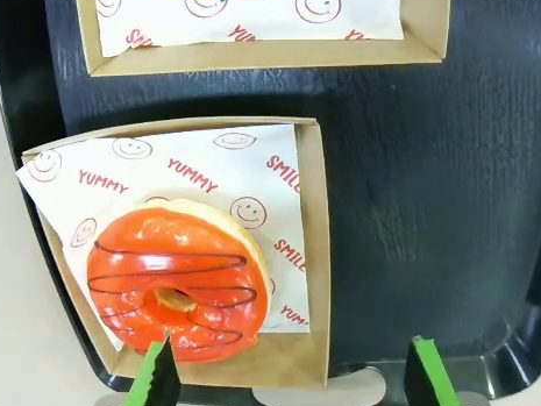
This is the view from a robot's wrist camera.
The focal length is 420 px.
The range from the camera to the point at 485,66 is 16.5 centimeters.
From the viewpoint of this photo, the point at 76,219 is 18.3 centimeters away.
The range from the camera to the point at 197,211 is 16.8 centimeters.
